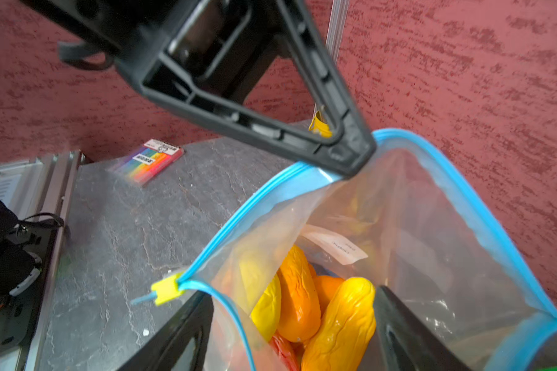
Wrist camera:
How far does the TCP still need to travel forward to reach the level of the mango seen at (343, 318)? 6.4 centimeters.
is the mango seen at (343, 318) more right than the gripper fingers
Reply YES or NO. YES.
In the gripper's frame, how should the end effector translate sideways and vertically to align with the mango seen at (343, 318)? Right by 4.8 centimeters, down by 11.3 centimeters.
